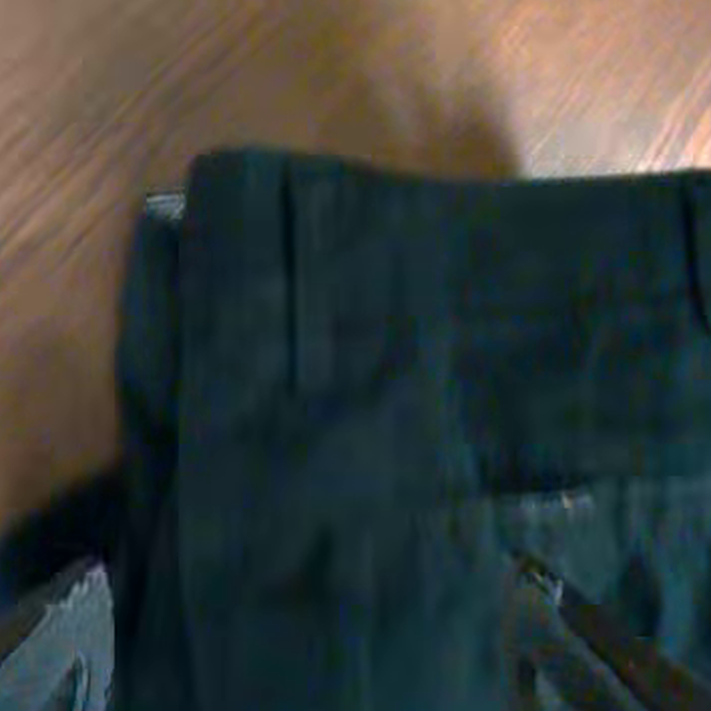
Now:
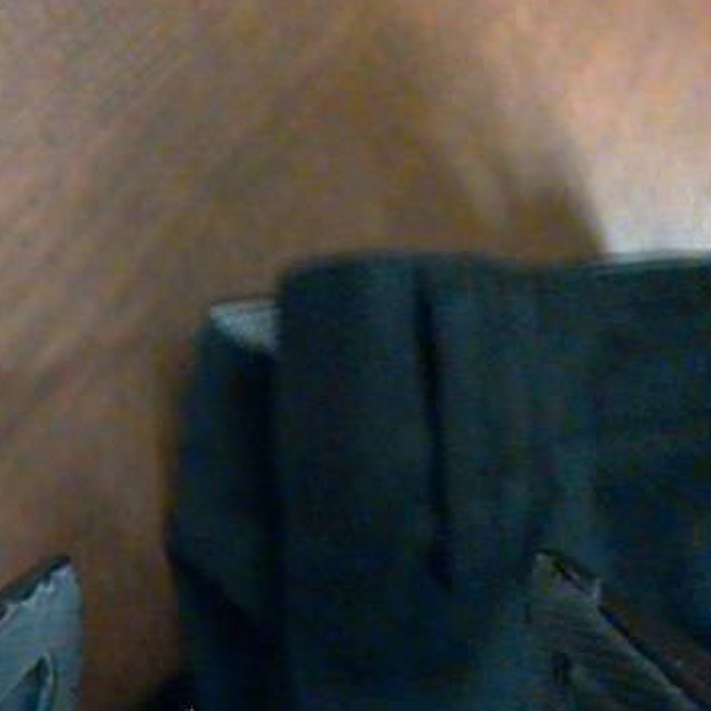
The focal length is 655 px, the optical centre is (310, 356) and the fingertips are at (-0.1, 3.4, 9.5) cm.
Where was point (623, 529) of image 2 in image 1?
[475, 395]
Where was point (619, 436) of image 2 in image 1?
[477, 320]
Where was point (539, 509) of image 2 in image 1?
[390, 361]
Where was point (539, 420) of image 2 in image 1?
[401, 297]
